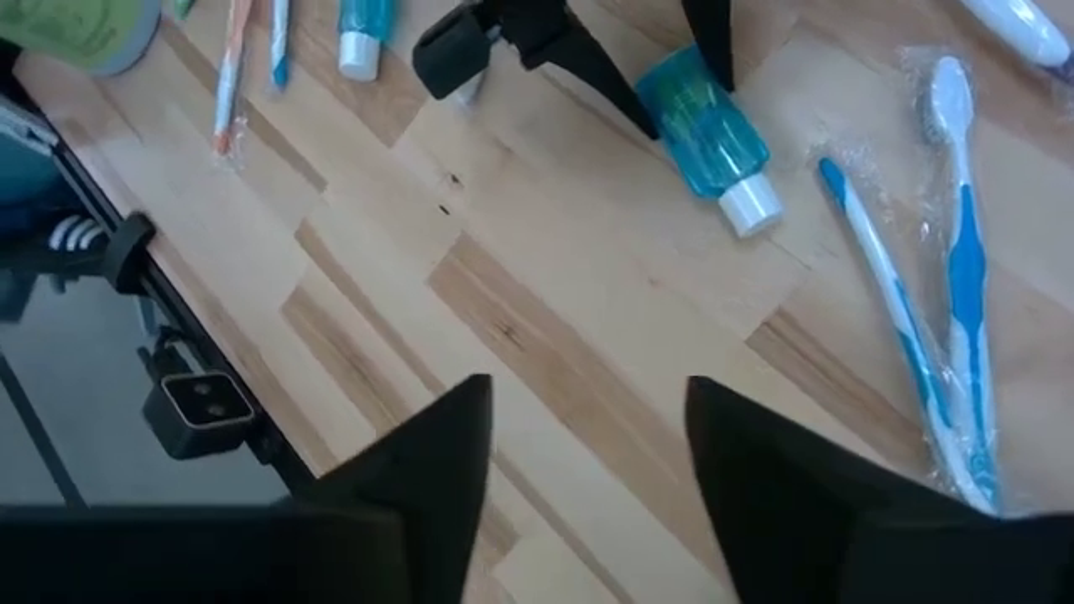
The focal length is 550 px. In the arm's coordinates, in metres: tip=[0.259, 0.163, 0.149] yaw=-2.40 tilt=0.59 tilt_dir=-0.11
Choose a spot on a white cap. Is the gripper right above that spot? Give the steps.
White cap: at (750, 207)
Going straight down, the gripper lands at: (698, 366)
Error right in the image ≈ 0.025 m
Error up in the image ≈ 0.070 m
Image right, in the arm's axes = (cos(yaw), sin(yaw)) = (cos(-2.40), sin(-2.40)) = (-0.737, -0.675)
Image up, in the arm's axes = (-sin(yaw), cos(yaw)) = (0.675, -0.737)
Move = error right * image right + error up * image up = 0.025 * (-0.737, -0.675) + 0.070 * (0.675, -0.737) = (0.029, -0.068) m
Goal = tip + move = (0.259, 0.163) + (0.029, -0.068) = (0.288, 0.095) m
Distance to move = sqrt(0.029^2 + (-0.068)^2) = 0.074 m
Lined up (within 0.02 m)? 0.074 >= 0.02, so no
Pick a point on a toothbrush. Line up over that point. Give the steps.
Toothbrush: at (948, 91)
Going straight down, the gripper lands at: (698, 366)
Error right in the image ≈ 0.101 m
Error up in the image ≈ 0.111 m
Image right, in the arm's axes = (cos(yaw), sin(yaw)) = (cos(-2.40), sin(-2.40)) = (-0.737, -0.675)
Image up, in the arm's axes = (-sin(yaw), cos(yaw)) = (0.675, -0.737)
Move = error right * image right + error up * image up = 0.101 * (-0.737, -0.675) + 0.111 * (0.675, -0.737) = (0.000, -0.150) m
Goal = tip + move = (0.259, 0.163) + (0.000, -0.150) = (0.259, 0.013) m
Distance to move = sqrt(0.000^2 + (-0.150)^2) = 0.150 m
Lined up before moving (within 0.02 m)? 0.150 >= 0.02, so no
